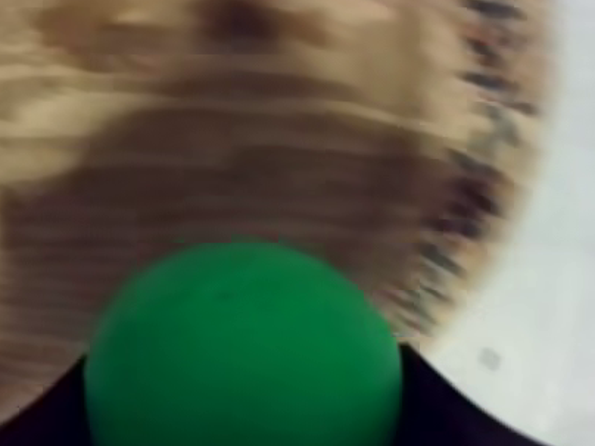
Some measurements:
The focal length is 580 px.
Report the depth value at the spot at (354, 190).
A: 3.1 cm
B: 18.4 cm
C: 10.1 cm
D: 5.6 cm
B
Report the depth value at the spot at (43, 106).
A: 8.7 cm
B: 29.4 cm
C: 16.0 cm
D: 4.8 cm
C
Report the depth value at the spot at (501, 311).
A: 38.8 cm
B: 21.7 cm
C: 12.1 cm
B
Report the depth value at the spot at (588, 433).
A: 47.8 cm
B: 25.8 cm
B
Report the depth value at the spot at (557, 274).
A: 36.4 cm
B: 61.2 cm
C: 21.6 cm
C
